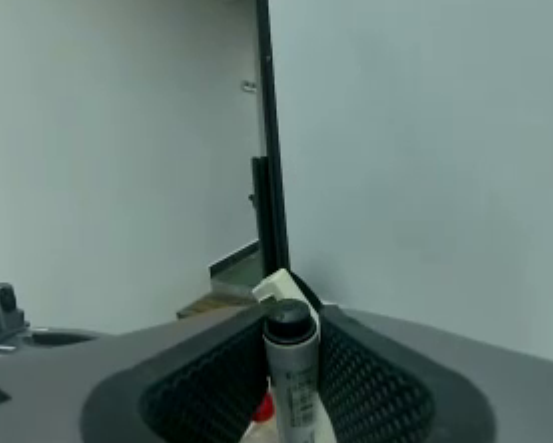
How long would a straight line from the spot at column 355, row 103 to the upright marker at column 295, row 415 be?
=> 24.3 centimeters.
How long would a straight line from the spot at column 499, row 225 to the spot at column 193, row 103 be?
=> 207.1 centimeters.
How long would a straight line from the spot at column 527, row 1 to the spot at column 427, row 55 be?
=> 8.7 centimeters.
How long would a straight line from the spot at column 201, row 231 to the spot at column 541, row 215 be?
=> 205.1 centimeters.
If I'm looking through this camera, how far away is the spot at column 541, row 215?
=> 17.4 centimeters.
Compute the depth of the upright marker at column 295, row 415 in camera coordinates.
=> 11.0 centimeters.
